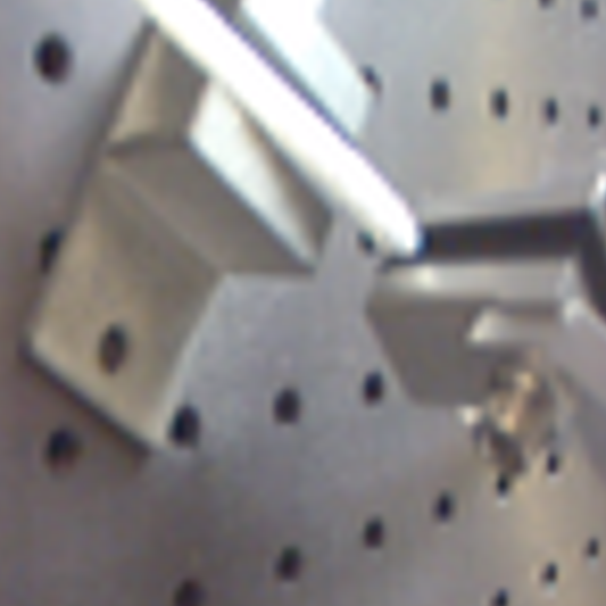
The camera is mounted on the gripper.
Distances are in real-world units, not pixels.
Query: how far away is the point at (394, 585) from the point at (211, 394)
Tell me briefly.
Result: About 6.4cm.
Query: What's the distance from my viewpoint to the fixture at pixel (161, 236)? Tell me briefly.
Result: Estimated at 14.8cm.
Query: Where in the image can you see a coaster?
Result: I don't see a coaster.
